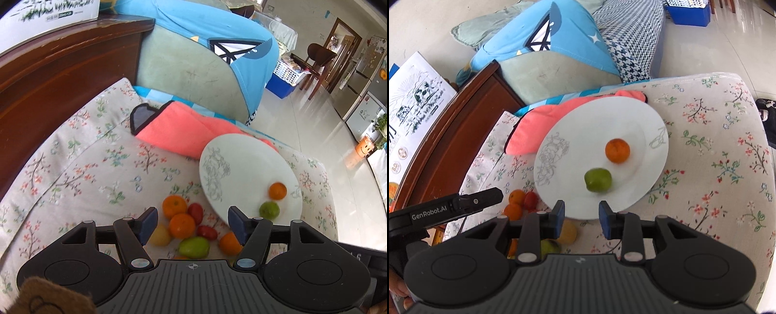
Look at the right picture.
width (the green fruit at (598,180)) - 1.3 in
the floral cushion at (715,150) depth - 7.0 in
